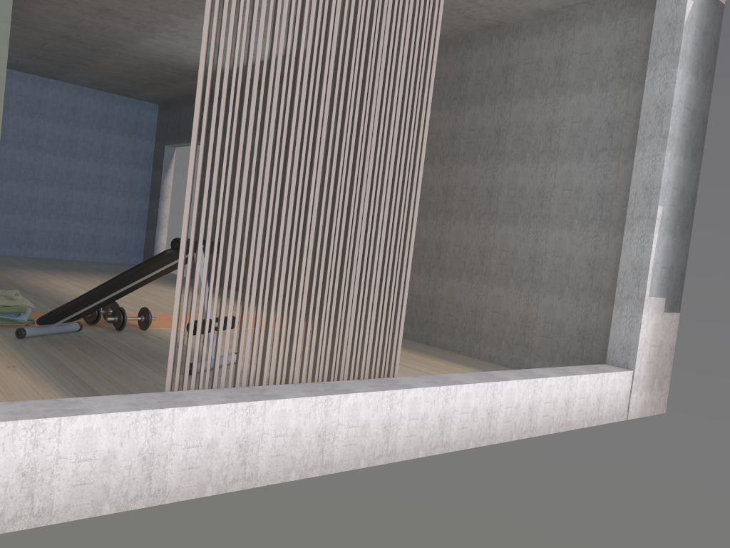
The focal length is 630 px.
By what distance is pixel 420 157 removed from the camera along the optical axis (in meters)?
2.86

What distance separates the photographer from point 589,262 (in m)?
4.52

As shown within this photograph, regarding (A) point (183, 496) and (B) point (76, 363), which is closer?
(A) point (183, 496)

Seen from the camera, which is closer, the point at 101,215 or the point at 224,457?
the point at 224,457

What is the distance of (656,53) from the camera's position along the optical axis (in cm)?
391

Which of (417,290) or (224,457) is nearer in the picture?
(224,457)

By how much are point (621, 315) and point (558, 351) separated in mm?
779

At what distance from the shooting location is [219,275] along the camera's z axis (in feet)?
7.43

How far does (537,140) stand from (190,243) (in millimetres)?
3484

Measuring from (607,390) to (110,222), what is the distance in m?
9.02

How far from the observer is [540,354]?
478cm

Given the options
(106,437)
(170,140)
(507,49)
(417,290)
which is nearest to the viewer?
(106,437)

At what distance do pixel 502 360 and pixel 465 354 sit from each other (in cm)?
39

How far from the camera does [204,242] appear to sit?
12.5 feet

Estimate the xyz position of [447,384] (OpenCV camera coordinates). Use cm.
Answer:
(37, 50, 282)

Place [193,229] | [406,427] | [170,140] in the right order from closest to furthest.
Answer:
[193,229], [406,427], [170,140]

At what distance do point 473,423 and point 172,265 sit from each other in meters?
2.07

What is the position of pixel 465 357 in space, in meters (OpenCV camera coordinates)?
(0.84, 0.69, 5.27)

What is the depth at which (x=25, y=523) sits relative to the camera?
5.73 ft

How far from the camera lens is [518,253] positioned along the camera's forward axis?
499 centimetres

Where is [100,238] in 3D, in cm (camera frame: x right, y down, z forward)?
(-438, -59, 1049)

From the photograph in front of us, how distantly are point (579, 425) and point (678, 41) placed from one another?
7.78 feet

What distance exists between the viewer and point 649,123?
3916 millimetres
